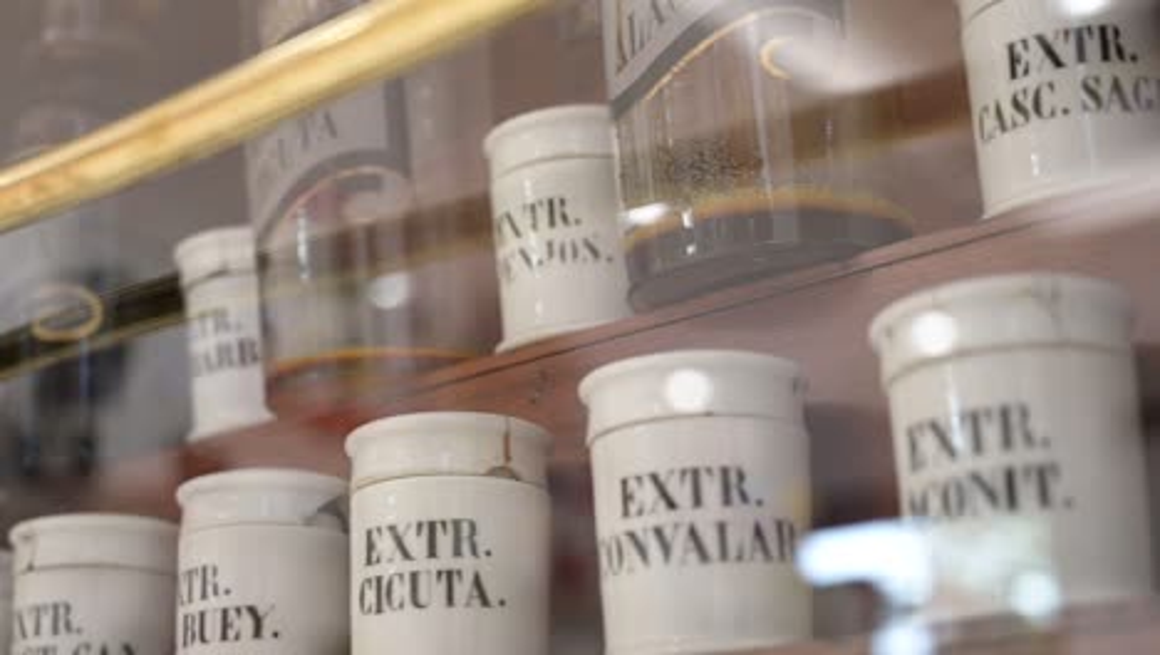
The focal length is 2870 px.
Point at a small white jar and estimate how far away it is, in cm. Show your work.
Pixel: (556, 224)
Edge pixels: (553, 110), (558, 333)
Apparent size = √((558 − 553)² + (333 − 110)²) = 223 px
Physical size ≈ 8.5 cm
Distance = focal length × physical size ÷ apparent size = 2870 × 8.5 ÷ 223 = 109.4 cm
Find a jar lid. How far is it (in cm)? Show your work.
Pixel: (1000, 318)
Edge pixels: (871, 333), (1129, 303)
Apparent size = √((1129 − 871)² + (333 − 303)²) = 260 px
Physical size ≈ 8.1 cm
Distance = focal length × physical size ÷ apparent size = 2870 × 8.1 ÷ 260 = 89.4 cm
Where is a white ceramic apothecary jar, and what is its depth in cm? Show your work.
Pixel: (1022, 425)
Edge pixels: (955, 284), (1106, 599)
Apparent size = √((1106 − 955)² + (599 − 284)²) = 349 px
Physical size ≈ 10.8 cm
Distance = focal length × physical size ÷ apparent size = 2870 × 10.8 ÷ 349 = 88.8 cm
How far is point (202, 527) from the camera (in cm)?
108.5
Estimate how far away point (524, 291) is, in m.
1.098
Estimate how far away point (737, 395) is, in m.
0.954
